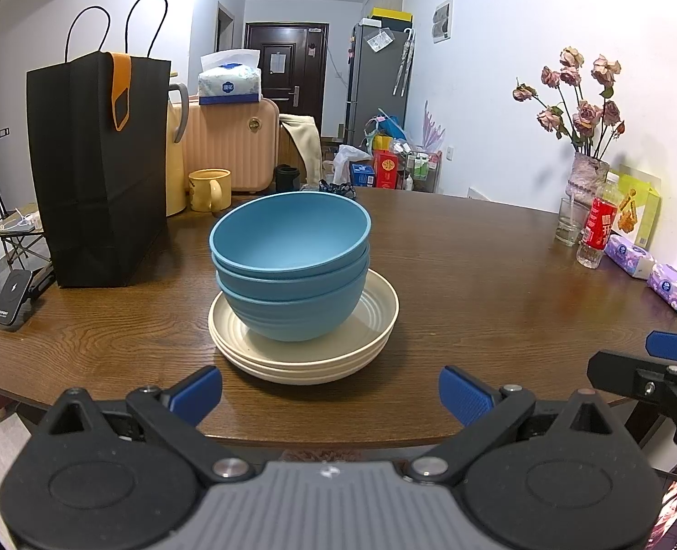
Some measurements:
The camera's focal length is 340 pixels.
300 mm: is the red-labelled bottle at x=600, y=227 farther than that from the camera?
yes
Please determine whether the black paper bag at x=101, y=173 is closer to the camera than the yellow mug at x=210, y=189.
yes
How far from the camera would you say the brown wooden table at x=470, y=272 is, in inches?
Looking through the camera, the brown wooden table at x=470, y=272 is about 21.8 in away.
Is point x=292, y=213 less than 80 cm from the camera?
yes
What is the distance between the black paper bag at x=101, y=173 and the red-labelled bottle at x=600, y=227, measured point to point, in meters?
The distance from the black paper bag at x=101, y=173 to the red-labelled bottle at x=600, y=227 is 0.922 m.
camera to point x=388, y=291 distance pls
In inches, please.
Point x=388, y=291 is at a depth of 15.0 in.
